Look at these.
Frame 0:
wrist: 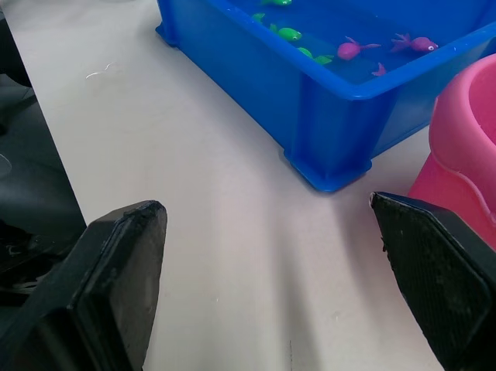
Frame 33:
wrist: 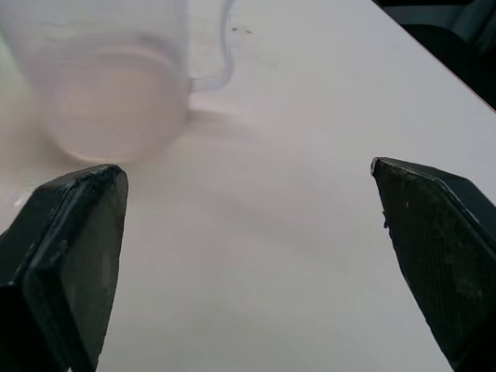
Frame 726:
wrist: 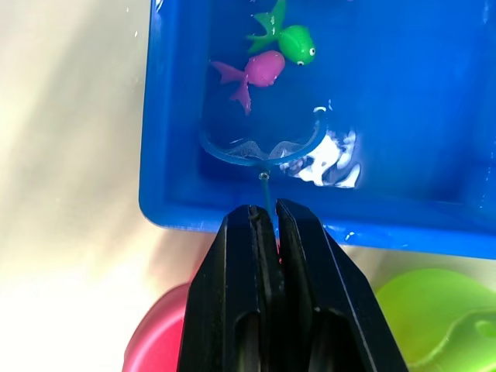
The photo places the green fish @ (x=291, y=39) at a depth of 17.5 cm.
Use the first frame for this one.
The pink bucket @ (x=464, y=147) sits 11.1 cm from the camera.
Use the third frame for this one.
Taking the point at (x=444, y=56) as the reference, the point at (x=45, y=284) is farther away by 3.0 cm.
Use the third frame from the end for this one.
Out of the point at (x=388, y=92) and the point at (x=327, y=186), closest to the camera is the point at (x=388, y=92).
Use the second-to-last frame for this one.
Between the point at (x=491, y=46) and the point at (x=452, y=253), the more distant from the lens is the point at (x=491, y=46).
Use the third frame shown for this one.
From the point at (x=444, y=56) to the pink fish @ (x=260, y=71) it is 11.9 cm.
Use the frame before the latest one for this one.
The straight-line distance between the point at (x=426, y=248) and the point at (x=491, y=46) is 110.3 cm.
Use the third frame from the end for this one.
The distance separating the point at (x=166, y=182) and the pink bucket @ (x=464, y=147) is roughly 17.7 cm.
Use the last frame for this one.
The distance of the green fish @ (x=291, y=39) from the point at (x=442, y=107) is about 10.7 cm.
